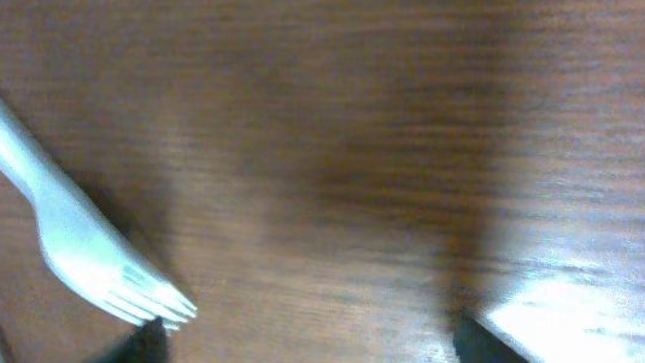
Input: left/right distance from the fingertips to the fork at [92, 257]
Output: left: 6.1 centimeters
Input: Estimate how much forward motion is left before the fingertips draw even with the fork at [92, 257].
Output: 2.3 centimeters
